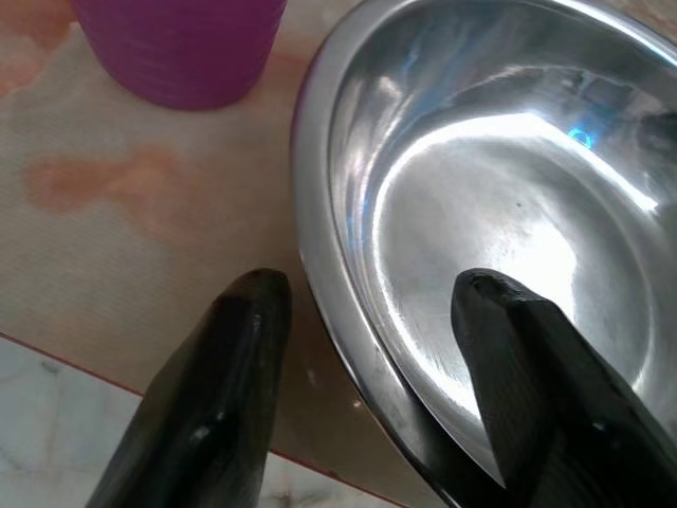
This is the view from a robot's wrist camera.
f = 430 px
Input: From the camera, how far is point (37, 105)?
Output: 12.7 cm.
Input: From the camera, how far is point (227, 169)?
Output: 13.3 cm.
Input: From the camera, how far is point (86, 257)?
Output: 11.2 cm.
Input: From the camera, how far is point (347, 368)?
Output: 7.6 cm.
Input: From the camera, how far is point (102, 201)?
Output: 12.0 cm.
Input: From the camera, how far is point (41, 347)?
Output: 10.1 cm.
